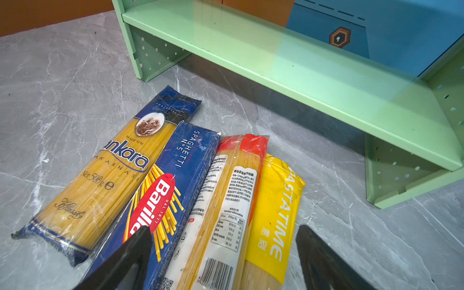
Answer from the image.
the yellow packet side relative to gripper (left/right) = right
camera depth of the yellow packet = 236 millimeters
